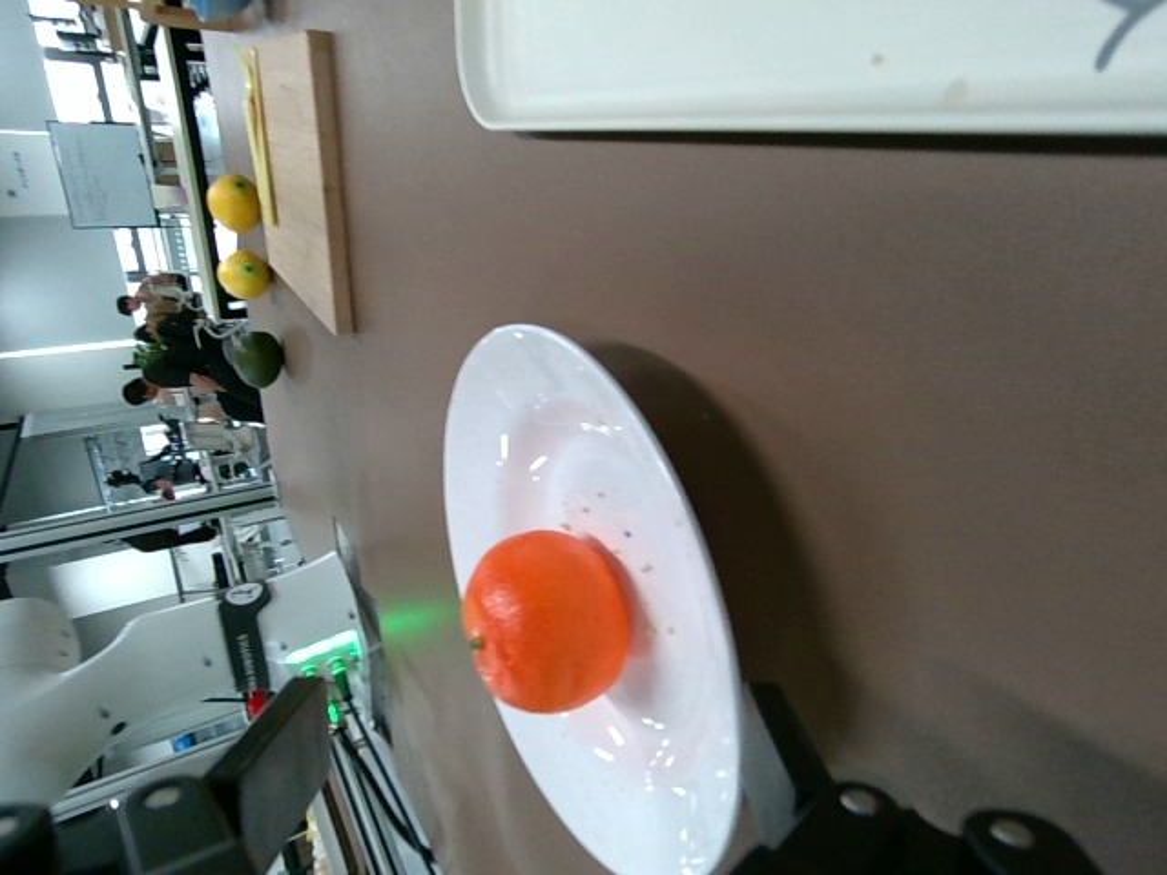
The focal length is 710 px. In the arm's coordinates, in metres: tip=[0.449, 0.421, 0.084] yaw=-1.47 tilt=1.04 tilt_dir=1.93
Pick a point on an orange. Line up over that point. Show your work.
Orange: pixel (544, 611)
Where the gripper would land: (725, 621)
Offset right in the image ≈ -0.085 m
Offset up in the image ≈ -0.039 m
Image right, in the arm's axes = (cos(yaw), sin(yaw)) = (cos(-1.47), sin(-1.47)) = (0.101, -0.995)
Image up, in the arm's axes = (-sin(yaw), cos(yaw)) = (0.995, 0.101)
Move = offset right · image right + offset up · image up = -0.085 · (0.101, -0.995) + (-0.039) · (0.995, 0.101) = (-0.047, 0.081) m
Target = tip + move = (0.449, 0.421) + (-0.047, 0.081) = (0.402, 0.502) m
Length of the move = √((-0.047)² + 0.081²) = 0.094 m
Lined up before the move (within 0.02 m)? 0.094 ≥ 0.02, so no
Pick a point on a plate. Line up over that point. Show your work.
Plate: pixel (549, 445)
Where the gripper would land: (725, 621)
Offset right in the image ≈ -0.136 m
Offset up in the image ≈ 0.006 m
Image right, in the arm's axes = (cos(yaw), sin(yaw)) = (cos(-1.47), sin(-1.47)) = (0.101, -0.995)
Image up, in the arm's axes = (-sin(yaw), cos(yaw)) = (0.995, 0.101)
Move = offset right · image right + offset up · image up = -0.136 · (0.101, -0.995) + 0.006 · (0.995, 0.101) = (-0.008, 0.136) m
Target = tip + move = (0.449, 0.421) + (-0.008, 0.136) = (0.441, 0.557) m
Length of the move = √((-0.008)² + 0.136²) = 0.136 m
Lined up before the move (within 0.02 m)? 0.136 ≥ 0.02, so no
